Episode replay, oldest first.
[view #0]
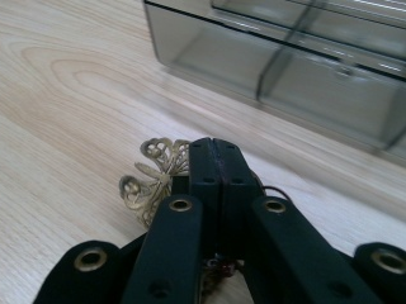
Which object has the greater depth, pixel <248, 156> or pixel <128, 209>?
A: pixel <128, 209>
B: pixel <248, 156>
B
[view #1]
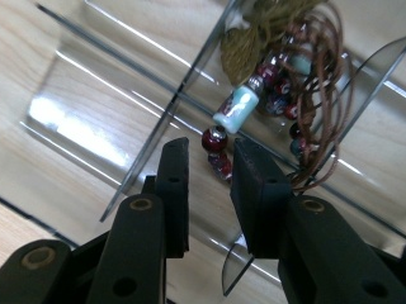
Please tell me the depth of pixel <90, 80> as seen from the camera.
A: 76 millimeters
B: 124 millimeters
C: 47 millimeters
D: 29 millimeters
B
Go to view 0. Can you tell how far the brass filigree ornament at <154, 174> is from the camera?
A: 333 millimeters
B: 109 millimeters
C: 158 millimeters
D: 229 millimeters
B
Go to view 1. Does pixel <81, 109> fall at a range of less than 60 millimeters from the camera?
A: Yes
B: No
B
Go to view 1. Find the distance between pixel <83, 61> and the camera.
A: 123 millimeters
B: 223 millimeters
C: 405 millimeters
A
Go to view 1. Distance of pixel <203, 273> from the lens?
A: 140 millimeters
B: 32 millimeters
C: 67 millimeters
A
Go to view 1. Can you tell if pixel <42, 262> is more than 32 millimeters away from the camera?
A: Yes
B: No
A
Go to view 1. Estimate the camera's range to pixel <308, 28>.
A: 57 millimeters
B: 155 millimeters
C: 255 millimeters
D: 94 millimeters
D
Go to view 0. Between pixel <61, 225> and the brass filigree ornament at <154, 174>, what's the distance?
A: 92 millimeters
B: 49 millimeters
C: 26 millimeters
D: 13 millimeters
B
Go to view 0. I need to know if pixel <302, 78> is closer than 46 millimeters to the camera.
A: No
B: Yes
A
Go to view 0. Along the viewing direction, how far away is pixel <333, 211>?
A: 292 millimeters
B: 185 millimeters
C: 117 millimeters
C
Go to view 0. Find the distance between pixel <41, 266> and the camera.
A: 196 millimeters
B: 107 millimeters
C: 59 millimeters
B
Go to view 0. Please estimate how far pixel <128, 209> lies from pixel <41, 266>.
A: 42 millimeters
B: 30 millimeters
A
